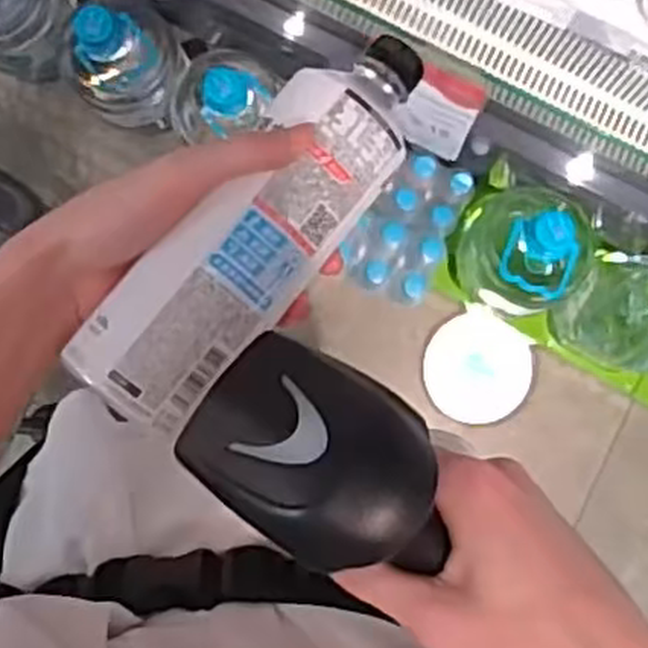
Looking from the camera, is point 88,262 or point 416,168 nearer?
point 88,262

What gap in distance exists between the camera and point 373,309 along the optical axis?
143.4 cm

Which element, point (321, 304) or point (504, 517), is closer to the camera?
point (504, 517)

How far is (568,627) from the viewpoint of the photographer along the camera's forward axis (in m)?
0.320

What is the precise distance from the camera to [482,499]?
33.5 centimetres

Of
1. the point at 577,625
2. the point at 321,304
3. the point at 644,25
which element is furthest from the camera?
the point at 321,304

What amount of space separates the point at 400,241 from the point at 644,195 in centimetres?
35.8

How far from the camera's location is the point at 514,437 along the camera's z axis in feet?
4.756

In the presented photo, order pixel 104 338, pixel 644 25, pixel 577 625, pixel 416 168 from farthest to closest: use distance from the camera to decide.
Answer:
1. pixel 416 168
2. pixel 644 25
3. pixel 104 338
4. pixel 577 625

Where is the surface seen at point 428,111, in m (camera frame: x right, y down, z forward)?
(0.129, -0.262, 1.092)

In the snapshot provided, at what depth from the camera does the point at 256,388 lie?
0.352 metres

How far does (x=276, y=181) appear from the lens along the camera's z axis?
389 millimetres

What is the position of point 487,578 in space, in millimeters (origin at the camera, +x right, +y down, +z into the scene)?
(59, 91, 327)

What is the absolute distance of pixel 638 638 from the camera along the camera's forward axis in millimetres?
325

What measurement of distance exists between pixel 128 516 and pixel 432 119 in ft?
2.468

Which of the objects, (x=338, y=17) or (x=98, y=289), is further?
(x=338, y=17)

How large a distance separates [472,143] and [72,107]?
62.9cm

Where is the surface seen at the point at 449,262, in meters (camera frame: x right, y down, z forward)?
(0.188, -0.093, 1.338)

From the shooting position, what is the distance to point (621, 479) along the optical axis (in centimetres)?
143.0

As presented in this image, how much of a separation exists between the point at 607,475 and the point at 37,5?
111.7 centimetres

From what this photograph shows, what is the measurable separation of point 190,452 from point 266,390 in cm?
4.1

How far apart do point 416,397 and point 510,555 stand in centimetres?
111.8

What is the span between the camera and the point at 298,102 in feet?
1.321
